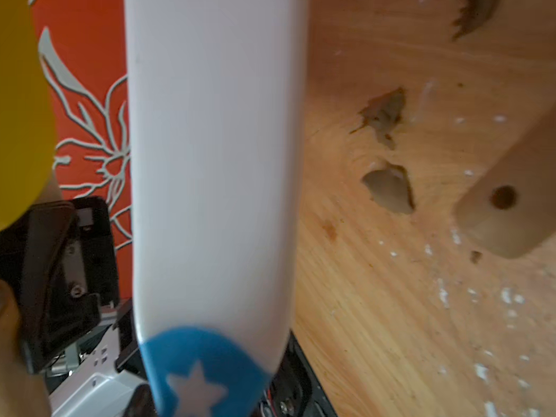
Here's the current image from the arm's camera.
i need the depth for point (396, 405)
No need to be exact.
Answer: Approximately 226 millimeters.
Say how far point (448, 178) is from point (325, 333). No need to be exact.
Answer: Approximately 153 millimeters.
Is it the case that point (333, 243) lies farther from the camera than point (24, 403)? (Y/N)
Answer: Y.
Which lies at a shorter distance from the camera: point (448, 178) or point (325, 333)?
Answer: Point (448, 178).
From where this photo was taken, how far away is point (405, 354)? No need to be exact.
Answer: Approximately 216 millimeters.
